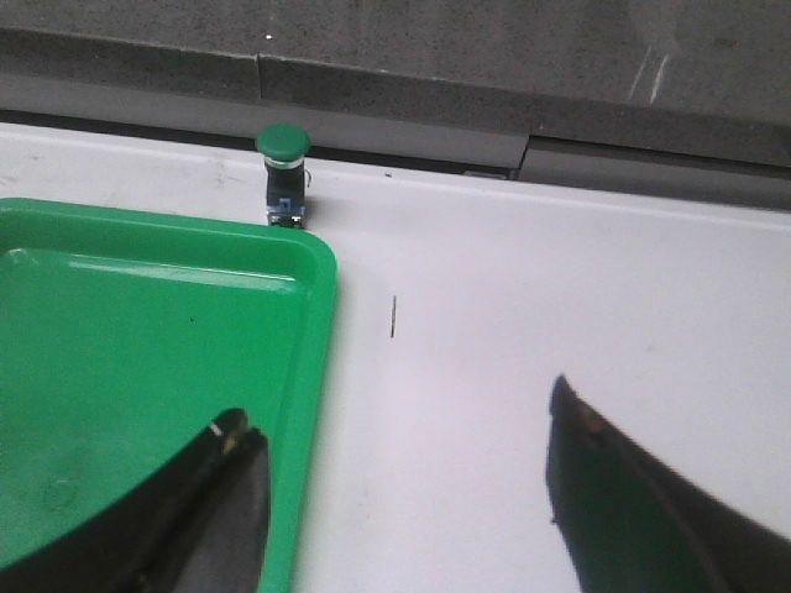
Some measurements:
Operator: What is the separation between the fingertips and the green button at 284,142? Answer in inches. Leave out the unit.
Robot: 14
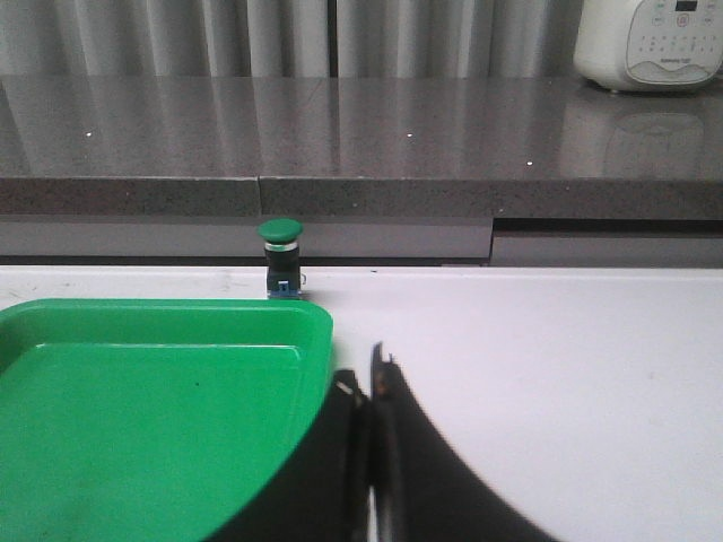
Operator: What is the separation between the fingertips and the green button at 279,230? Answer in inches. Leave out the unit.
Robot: 14
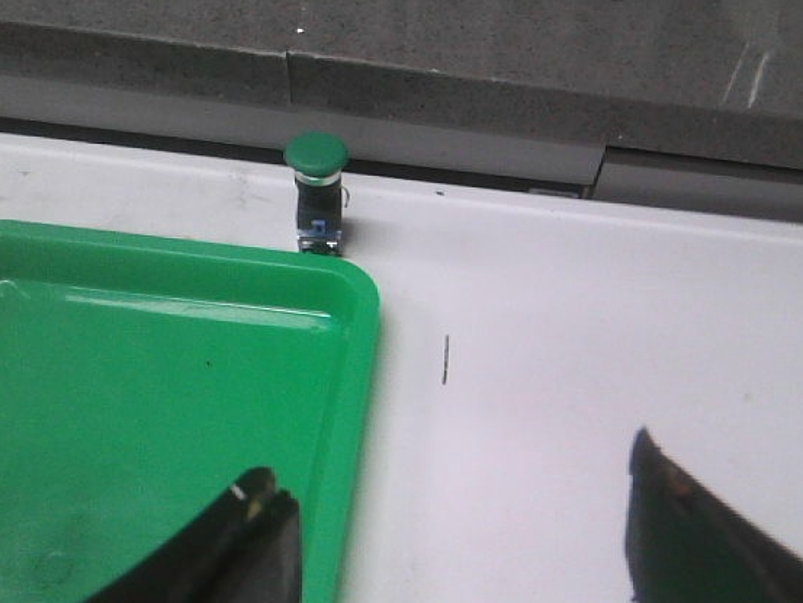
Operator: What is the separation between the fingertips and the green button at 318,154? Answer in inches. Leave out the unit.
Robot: 14
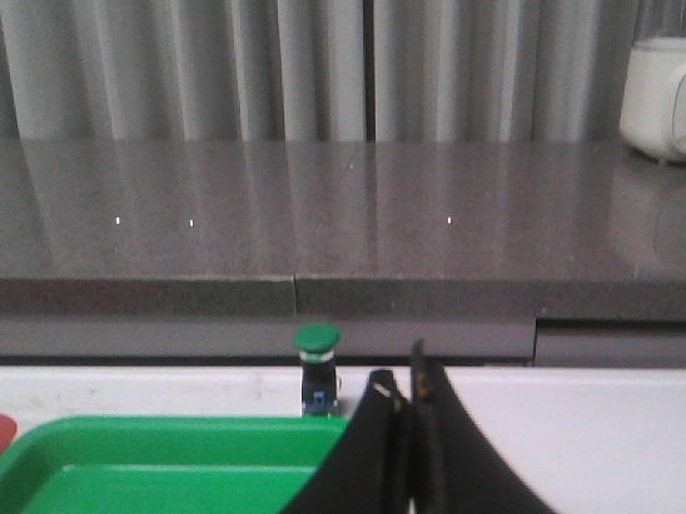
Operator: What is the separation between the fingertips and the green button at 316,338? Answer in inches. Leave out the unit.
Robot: 16
